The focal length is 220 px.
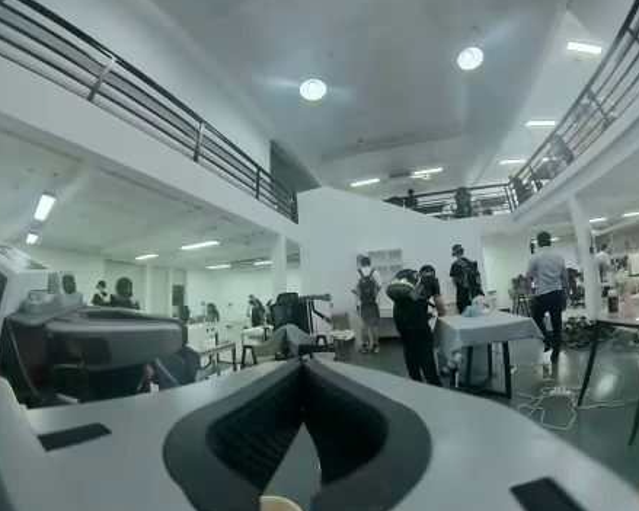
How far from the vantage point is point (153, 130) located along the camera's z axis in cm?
210.3

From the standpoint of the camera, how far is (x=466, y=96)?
486.1cm

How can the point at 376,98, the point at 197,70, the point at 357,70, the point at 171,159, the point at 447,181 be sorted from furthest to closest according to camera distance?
the point at 447,181 > the point at 376,98 > the point at 357,70 > the point at 197,70 > the point at 171,159

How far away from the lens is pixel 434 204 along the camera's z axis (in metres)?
6.52

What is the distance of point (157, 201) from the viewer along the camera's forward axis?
2913 millimetres

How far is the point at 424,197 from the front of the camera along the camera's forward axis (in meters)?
6.67

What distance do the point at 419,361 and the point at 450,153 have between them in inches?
336.86

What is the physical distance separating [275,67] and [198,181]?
337.1cm

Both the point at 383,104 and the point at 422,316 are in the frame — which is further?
the point at 383,104

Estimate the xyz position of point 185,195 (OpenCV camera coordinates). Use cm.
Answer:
(-170.5, -76.4, 247.7)

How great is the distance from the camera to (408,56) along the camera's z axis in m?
3.88

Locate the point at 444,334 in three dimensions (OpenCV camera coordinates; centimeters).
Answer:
(124.6, 77.8, 199.3)

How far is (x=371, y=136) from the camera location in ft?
21.95

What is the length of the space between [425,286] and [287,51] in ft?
16.38

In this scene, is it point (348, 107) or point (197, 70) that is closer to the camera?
point (197, 70)

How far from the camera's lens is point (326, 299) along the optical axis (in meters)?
3.93

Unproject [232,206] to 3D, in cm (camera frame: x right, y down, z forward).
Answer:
(-134.0, -76.5, 319.4)

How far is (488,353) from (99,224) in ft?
21.47

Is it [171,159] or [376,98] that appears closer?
[171,159]

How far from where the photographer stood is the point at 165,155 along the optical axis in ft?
6.64

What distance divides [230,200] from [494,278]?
7.25 m

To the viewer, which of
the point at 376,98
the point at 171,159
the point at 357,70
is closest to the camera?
the point at 171,159

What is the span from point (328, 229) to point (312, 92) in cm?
306.9
